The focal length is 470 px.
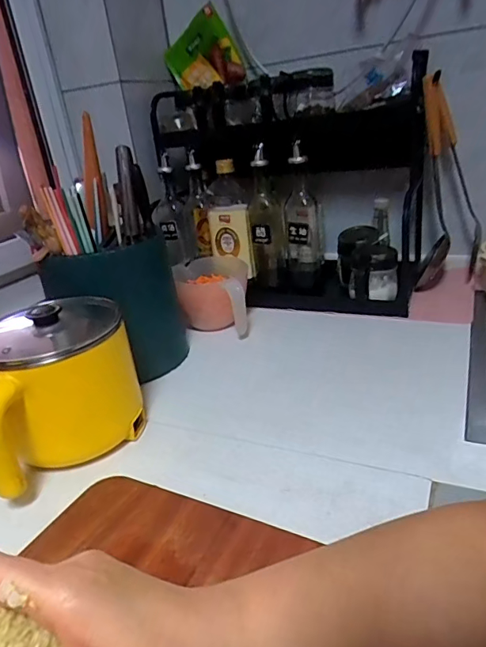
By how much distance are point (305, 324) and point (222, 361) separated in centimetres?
17.6

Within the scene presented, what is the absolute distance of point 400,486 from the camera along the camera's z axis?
45.7 centimetres

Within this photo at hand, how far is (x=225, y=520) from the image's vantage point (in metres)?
0.402

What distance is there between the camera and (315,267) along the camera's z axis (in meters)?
0.881

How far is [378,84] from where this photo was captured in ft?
2.529

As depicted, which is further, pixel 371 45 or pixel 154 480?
pixel 371 45

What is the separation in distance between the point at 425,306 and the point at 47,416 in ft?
2.272

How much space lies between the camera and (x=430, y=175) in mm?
823

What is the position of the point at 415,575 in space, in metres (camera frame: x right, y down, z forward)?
(0.101, 0.149, 0.275)

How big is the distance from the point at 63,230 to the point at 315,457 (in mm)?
428

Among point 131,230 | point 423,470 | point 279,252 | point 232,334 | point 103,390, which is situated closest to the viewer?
point 423,470

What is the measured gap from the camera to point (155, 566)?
37.3 cm

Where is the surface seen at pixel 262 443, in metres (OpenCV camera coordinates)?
(0.022, 0.138, 0.539)

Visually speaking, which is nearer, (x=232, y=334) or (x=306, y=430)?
(x=306, y=430)

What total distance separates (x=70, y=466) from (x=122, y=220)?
1.150 feet

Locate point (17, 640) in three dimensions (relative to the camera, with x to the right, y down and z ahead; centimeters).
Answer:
(-10.0, 14.0, 20.7)

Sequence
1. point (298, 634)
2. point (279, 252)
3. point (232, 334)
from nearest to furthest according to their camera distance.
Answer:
point (298, 634) < point (232, 334) < point (279, 252)

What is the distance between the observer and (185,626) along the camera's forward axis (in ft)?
0.726

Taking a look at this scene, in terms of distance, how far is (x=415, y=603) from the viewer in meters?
0.269

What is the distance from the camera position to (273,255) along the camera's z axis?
99.4 centimetres

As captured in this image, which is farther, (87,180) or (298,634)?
(87,180)

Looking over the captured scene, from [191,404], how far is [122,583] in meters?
0.411

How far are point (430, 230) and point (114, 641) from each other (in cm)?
88.0
